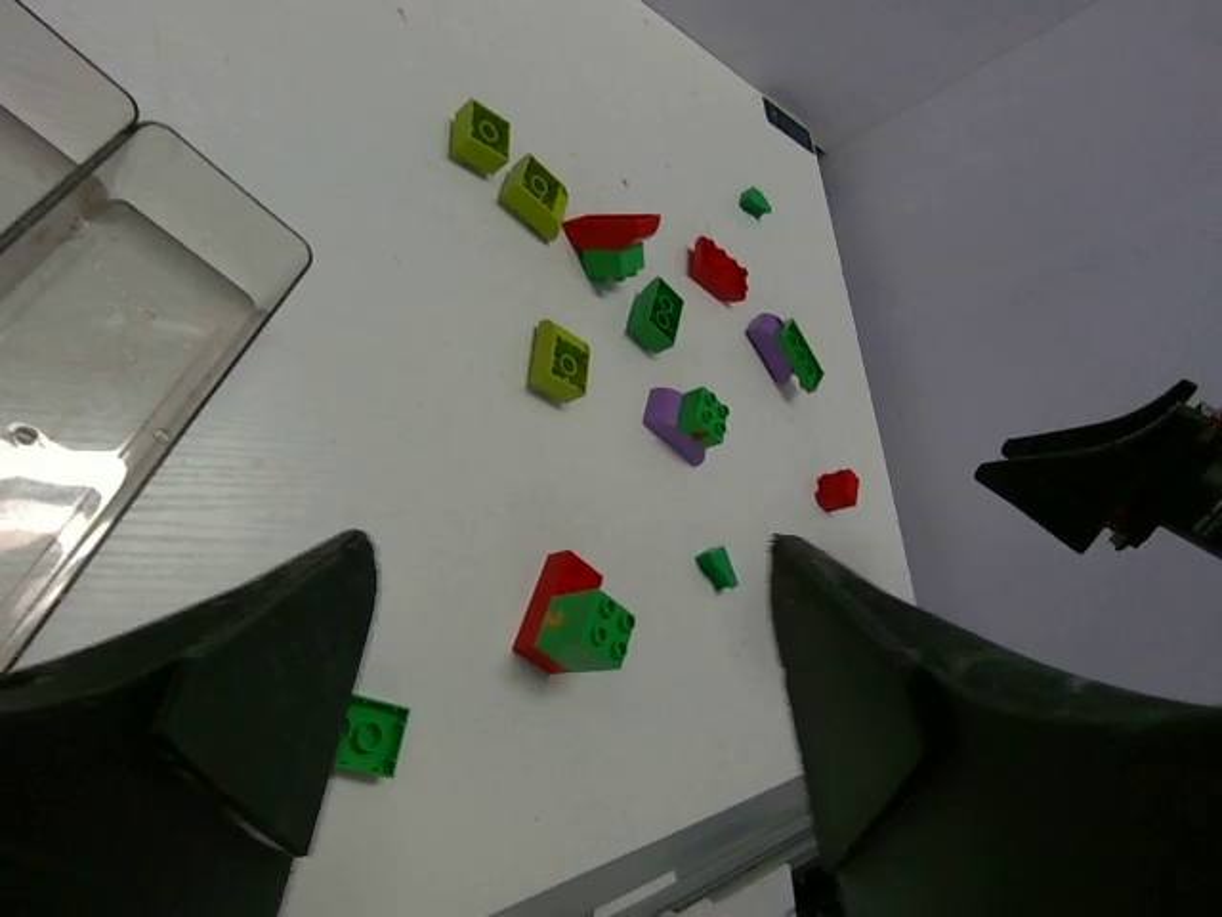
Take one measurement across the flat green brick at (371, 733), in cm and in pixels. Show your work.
Actual size ≈ 3.4 cm
Edges: (361, 777), (380, 701)
Apparent size = √((380 - 361)² + (777 - 701)²) = 78 px
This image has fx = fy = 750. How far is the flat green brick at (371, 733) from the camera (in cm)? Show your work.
Distance from the camera = focal length · actual size / apparent size = 750 · 3.4 / 78 = 32.7 cm
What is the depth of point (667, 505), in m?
0.547
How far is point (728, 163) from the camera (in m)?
0.743
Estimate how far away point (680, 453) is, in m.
0.570
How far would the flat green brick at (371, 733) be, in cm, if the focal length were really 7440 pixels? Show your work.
Distance from the camera = focal length · actual size / apparent size = 7440 · 3.4 / 78 = 324.3 cm
